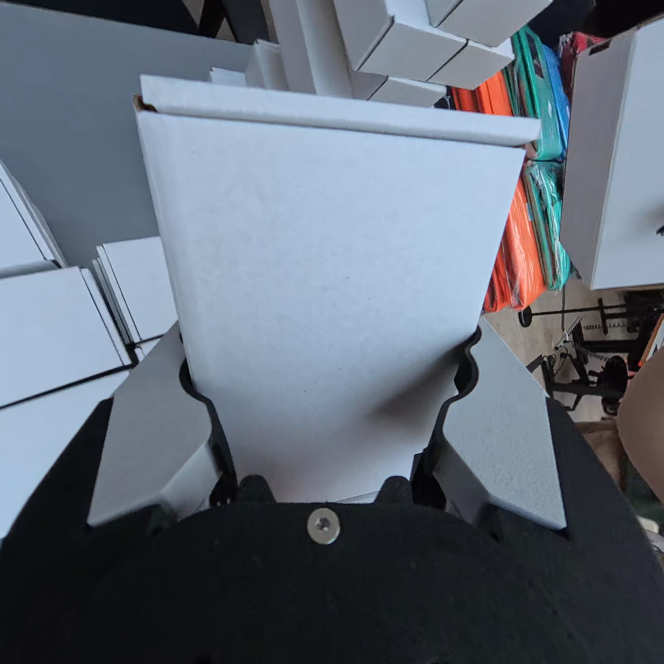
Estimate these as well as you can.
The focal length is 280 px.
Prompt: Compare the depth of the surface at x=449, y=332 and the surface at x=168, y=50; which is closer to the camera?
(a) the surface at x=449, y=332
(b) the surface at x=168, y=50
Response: (a)

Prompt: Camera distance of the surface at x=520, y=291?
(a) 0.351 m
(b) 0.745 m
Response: (b)

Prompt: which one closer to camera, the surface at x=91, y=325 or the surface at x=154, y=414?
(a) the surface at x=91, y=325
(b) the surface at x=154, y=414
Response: (b)

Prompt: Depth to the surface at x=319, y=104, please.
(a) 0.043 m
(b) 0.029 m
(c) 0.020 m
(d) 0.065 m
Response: (d)

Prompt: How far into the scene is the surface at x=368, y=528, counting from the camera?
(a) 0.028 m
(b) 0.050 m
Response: (b)

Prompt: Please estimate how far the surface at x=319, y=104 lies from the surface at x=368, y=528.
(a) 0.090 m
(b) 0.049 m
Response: (a)

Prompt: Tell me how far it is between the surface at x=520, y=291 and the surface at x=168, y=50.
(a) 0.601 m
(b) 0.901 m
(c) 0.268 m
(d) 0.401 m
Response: (b)

